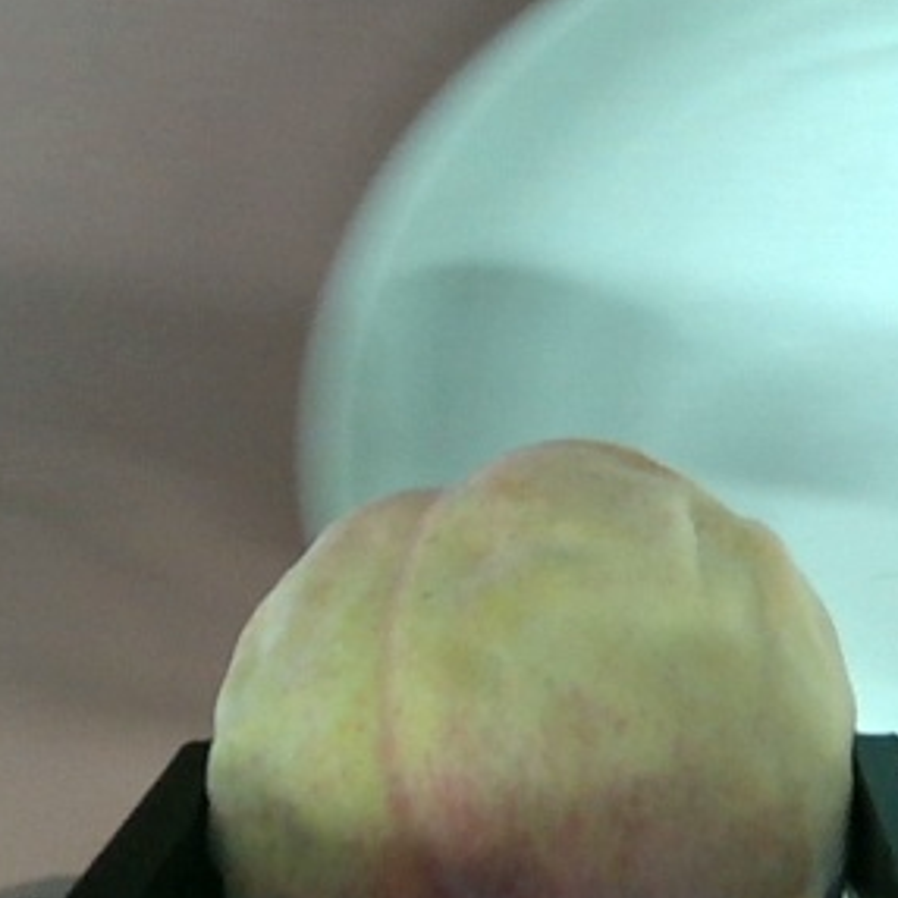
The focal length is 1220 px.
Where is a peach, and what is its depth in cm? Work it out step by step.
Pixel: (538, 714)
Endpoints: (211, 761), (849, 761)
Apparent size = 849 - 211 = 638 px
Physical size ≈ 7.4 cm
Distance from the camera = focal length · physical size / apparent size = 1220 · 7.4 / 638 = 14.2 cm
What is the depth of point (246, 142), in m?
0.222
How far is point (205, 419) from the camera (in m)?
0.247
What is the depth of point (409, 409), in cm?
22.8
